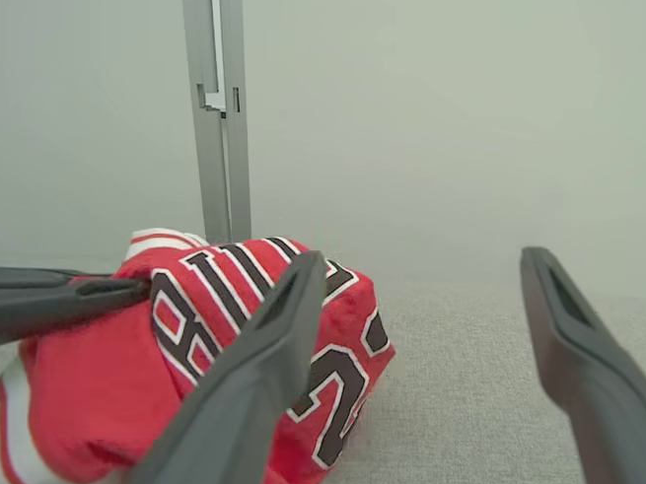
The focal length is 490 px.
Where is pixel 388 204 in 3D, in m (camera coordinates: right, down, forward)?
(0.107, -0.061, 0.792)

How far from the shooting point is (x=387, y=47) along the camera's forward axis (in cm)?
69.4

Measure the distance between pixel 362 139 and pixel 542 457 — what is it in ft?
1.831

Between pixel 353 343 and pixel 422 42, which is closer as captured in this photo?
pixel 353 343

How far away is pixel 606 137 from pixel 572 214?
13.6 cm

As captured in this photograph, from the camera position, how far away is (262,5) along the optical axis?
0.693 m

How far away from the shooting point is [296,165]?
2.570 ft

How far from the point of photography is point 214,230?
844mm

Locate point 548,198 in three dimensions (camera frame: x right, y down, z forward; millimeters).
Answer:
(370, -71, 756)

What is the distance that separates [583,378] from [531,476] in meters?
0.244

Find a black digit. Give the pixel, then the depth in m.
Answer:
(345, 403), 0.240 m

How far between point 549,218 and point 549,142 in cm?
13.1

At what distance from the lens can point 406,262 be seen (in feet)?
2.734

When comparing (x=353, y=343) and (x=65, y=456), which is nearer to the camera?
(x=65, y=456)

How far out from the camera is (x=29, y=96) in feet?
2.571

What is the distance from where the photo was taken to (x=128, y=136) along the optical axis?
2.601ft

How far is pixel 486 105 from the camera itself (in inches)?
27.89

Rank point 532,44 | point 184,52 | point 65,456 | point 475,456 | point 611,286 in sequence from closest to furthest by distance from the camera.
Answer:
point 65,456 → point 475,456 → point 532,44 → point 184,52 → point 611,286
